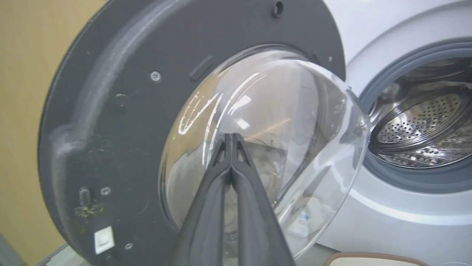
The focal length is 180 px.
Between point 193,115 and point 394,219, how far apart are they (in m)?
0.586

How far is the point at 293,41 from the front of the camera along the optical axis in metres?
0.212

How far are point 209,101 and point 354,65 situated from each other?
36.3 cm

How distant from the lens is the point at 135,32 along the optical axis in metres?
0.119

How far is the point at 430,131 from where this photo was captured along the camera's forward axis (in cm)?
58.1

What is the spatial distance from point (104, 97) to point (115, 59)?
2.7 centimetres

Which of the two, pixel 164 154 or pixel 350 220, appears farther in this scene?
pixel 350 220

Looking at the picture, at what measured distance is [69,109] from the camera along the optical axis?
114 millimetres

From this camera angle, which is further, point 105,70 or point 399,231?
point 399,231

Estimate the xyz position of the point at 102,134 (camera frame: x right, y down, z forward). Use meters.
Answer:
(-0.093, 0.004, 0.125)

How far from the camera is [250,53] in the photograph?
0.177 meters

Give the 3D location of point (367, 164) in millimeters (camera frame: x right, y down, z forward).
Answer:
(334, 89, 441)

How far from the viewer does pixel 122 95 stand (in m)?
0.125

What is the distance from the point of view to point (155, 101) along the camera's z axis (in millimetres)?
139

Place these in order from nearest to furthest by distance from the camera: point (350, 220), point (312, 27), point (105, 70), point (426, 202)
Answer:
point (105, 70) < point (312, 27) < point (426, 202) < point (350, 220)

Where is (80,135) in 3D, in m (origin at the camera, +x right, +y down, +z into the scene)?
(-0.104, 0.005, 0.119)

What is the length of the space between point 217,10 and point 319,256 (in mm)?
729

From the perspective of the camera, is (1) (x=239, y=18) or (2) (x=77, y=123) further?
(1) (x=239, y=18)

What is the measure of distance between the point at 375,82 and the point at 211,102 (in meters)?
0.392

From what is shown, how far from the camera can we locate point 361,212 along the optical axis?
47.5 centimetres

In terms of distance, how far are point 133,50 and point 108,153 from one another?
75 mm

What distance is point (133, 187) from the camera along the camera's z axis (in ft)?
0.488

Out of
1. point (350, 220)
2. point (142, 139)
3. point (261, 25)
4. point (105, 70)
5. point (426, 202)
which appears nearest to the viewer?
point (105, 70)
